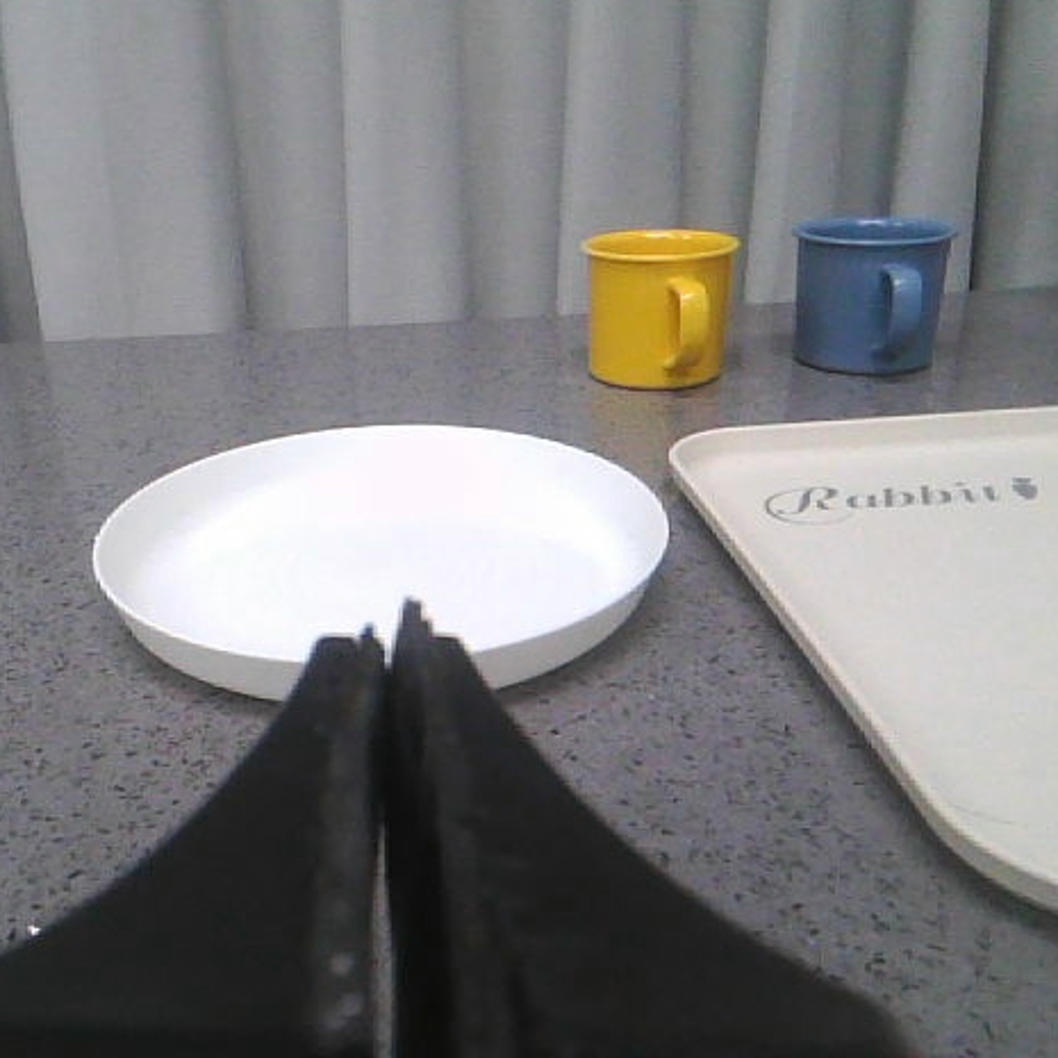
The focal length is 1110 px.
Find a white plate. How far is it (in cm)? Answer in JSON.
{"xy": [381, 544], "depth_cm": 40.7}
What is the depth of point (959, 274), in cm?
72.9
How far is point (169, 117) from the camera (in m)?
0.684
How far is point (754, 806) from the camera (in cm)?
25.6
